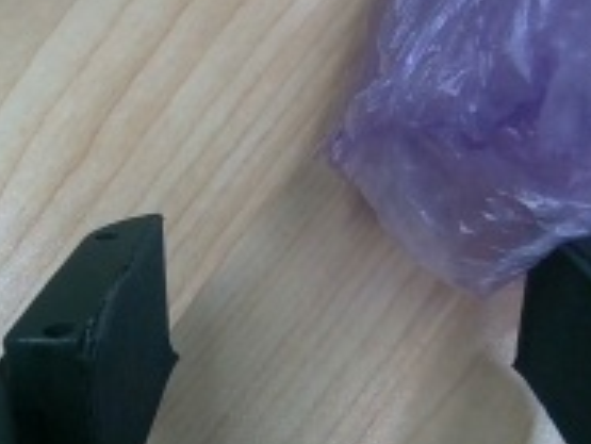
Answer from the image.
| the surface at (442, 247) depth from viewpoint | 4 inches |
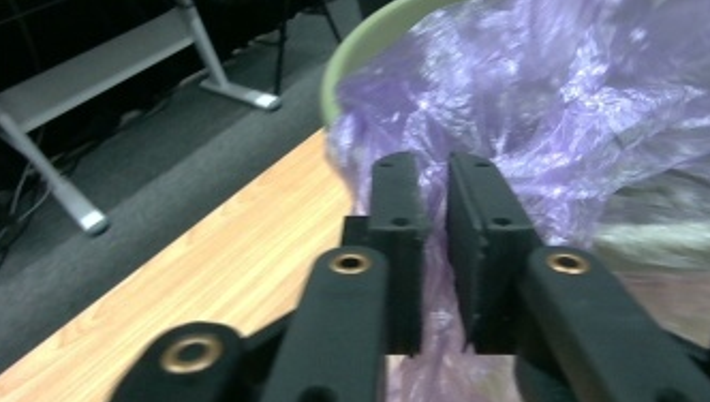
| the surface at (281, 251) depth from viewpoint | 16 inches |
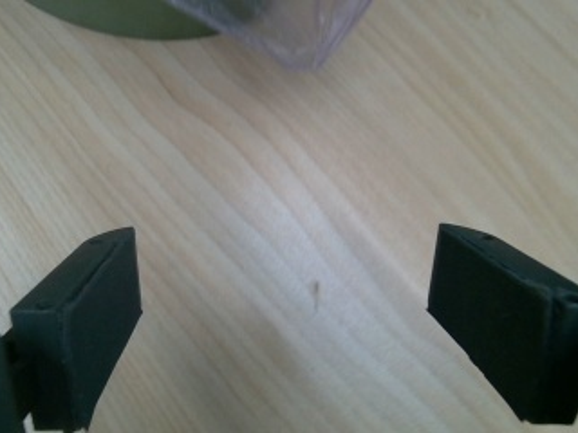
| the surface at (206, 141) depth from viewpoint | 6 inches |
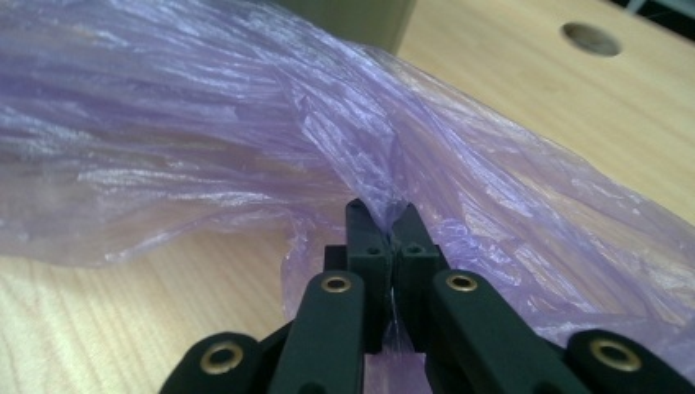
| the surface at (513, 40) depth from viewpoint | 11 inches |
